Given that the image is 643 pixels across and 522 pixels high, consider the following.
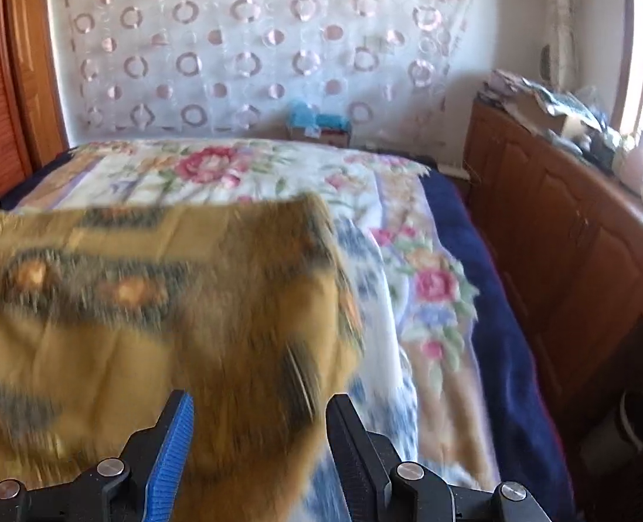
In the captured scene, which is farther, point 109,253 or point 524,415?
point 524,415

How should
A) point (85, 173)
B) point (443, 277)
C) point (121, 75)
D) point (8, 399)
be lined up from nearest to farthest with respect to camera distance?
point (8, 399)
point (443, 277)
point (85, 173)
point (121, 75)

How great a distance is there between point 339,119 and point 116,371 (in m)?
1.863

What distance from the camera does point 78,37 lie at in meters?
1.474

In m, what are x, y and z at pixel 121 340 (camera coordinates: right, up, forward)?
(-0.129, -0.049, 0.203)

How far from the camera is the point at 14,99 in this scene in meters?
0.865

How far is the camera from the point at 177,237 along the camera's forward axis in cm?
30.8

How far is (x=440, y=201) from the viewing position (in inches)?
43.09

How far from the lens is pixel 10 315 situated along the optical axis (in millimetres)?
206

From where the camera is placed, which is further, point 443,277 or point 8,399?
point 443,277

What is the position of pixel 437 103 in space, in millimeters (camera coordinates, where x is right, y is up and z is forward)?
(671, 881, 1818)

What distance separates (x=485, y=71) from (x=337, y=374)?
2.121 metres

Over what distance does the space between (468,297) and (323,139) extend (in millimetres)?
1255

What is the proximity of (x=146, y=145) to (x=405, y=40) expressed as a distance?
1386 mm

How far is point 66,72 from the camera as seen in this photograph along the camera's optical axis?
62.86 inches

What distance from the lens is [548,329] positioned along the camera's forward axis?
44.70 inches

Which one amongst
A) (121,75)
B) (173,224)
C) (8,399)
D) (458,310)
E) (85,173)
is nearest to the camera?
(8,399)

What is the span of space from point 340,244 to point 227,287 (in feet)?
0.400

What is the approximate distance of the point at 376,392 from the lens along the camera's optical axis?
0.694 feet

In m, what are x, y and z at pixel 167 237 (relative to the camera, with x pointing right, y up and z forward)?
(-0.138, 0.024, 0.307)

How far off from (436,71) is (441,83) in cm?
7.3

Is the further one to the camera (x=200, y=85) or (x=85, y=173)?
(x=200, y=85)

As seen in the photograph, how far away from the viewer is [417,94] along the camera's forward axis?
178.5cm
